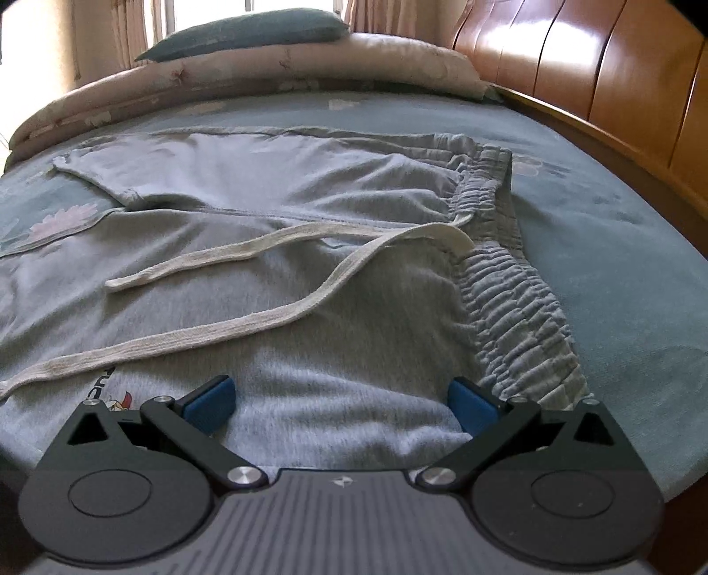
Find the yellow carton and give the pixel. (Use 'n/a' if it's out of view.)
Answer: n/a
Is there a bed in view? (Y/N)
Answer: Y
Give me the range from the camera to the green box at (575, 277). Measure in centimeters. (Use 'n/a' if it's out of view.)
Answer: n/a
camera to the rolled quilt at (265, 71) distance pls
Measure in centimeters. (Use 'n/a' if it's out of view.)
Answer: 72.8 cm
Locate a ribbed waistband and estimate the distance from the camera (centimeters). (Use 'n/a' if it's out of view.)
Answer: (508, 283), 14.6 cm
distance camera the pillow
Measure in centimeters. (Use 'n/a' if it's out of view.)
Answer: 69.0 cm
